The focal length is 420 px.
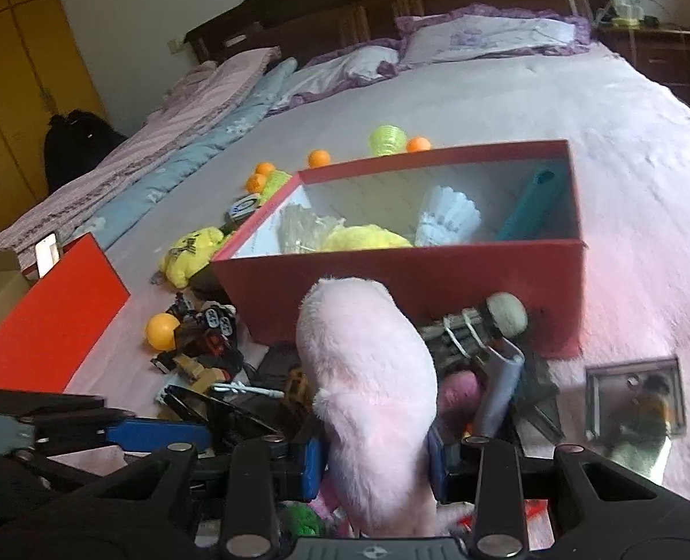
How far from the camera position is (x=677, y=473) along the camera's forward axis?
16.3 cm

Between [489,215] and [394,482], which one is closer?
[394,482]

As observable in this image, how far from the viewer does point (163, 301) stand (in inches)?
20.57

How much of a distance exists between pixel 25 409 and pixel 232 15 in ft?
7.483

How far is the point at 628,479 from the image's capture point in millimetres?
62

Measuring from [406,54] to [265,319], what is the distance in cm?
151.6

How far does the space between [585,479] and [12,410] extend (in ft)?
0.757

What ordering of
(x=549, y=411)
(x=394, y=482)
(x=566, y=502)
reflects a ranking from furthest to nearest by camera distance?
(x=549, y=411) > (x=394, y=482) > (x=566, y=502)

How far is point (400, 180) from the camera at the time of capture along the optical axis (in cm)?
40.8

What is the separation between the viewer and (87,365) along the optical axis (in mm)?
468

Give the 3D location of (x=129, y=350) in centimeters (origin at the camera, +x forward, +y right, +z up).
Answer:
(45.7, -25.6, -7.7)

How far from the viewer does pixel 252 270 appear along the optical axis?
32.1 cm

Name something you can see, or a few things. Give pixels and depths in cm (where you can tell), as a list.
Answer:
- square mirror [636,396]
- orange-red lid [43,332]: 43.0 cm
- yellow plush [193,258]: 51.7 cm
- pink plush toy [371,390]: 11.1 cm
- red box [429,281]: 25.9 cm
- green shuttlecock [388,140]: 64.2 cm

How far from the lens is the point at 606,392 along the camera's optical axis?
21.2 cm

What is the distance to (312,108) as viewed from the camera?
52.69 inches

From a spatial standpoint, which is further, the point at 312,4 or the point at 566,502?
the point at 312,4

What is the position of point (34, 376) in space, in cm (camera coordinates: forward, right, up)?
(40.4, -37.3, -10.3)

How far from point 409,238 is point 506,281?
196 millimetres
